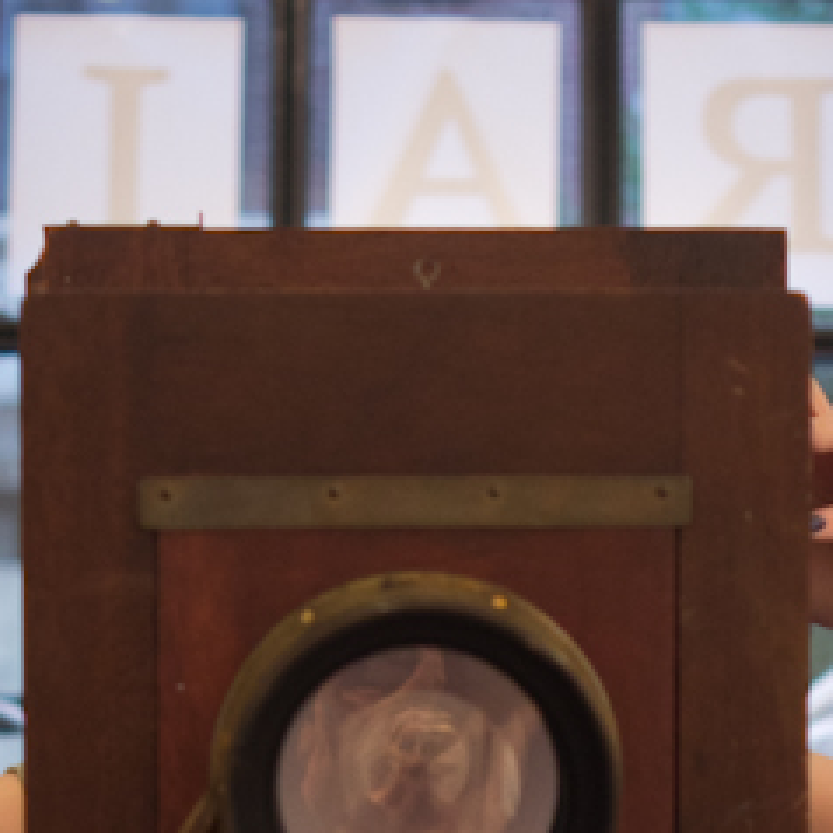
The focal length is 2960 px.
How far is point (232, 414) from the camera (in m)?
1.212
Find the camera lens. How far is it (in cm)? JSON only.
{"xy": [418, 782], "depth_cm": 118.1}
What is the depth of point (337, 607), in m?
1.162
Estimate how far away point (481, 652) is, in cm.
117.0
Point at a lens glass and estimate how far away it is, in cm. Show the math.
Position in the image: (418, 785)
Endpoints: (281, 754), (554, 817)
Apparent size = √((554 - 281)² + (817 - 754)²) = 280 px
True size ≈ 11.2 cm
Distance = focal length × true size / apparent size = 2960 × 11.2 / 280 = 118.4 cm
